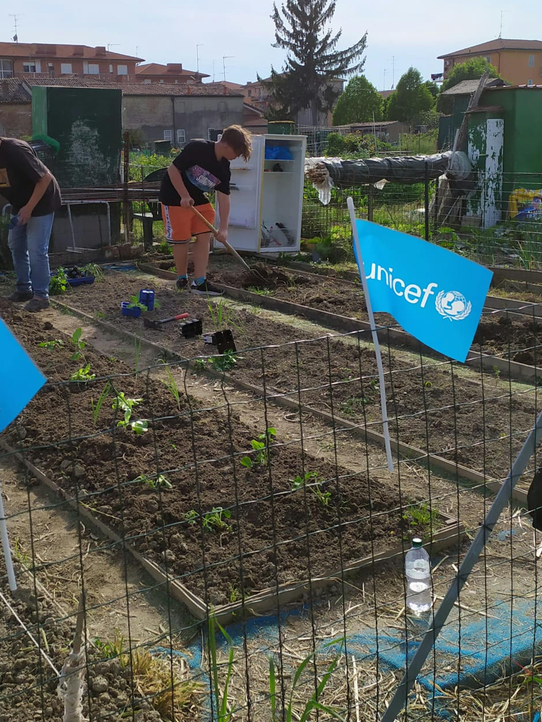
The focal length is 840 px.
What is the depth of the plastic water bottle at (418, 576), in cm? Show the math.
Opposite edges: (417, 537), (419, 614)
Real span ~ 32.3 cm
Span in the image = sqrt((419 - 417)**2 + (614 - 537)**2) = 77 px
Distance from the camera = focal length * real span / span in the image = 840 * 32.3 / 77 = 352.4 cm
